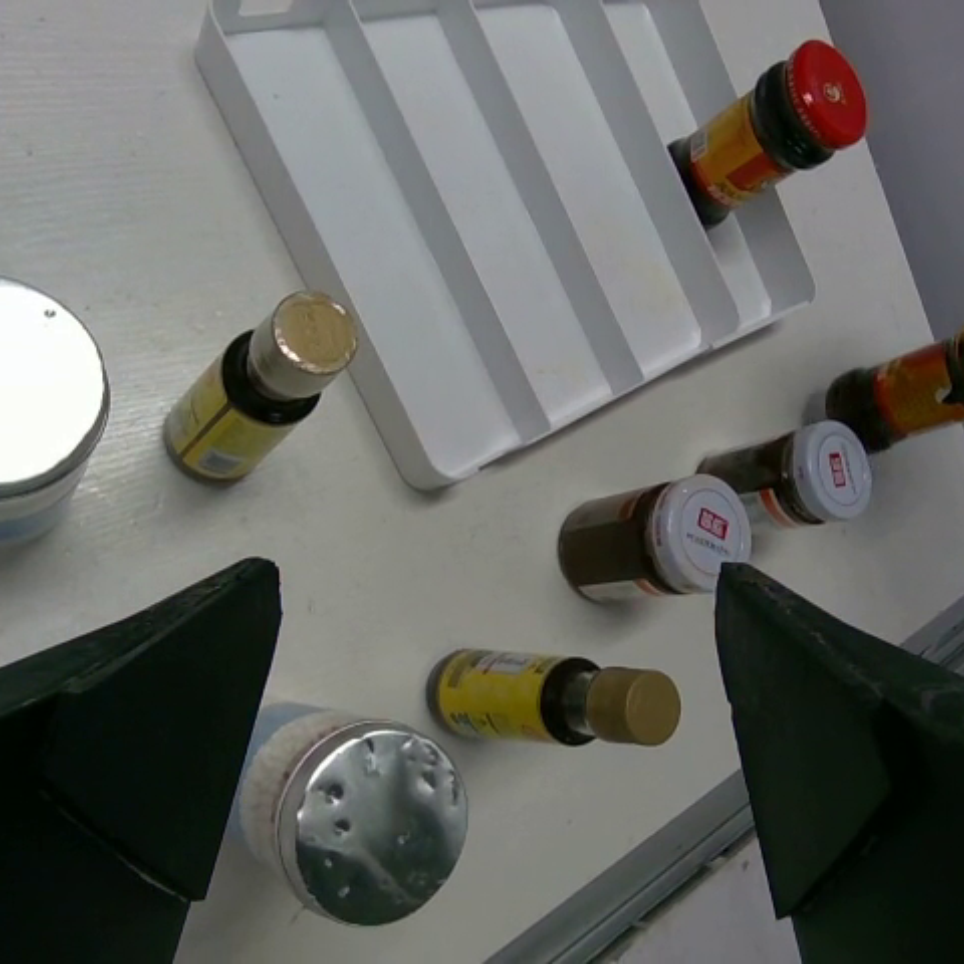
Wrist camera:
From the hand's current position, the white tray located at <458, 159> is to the left.
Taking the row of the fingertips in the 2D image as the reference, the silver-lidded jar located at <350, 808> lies below it.
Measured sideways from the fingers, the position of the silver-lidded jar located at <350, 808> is 4.5 centimeters left.
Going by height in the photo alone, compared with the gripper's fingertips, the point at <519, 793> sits lower.
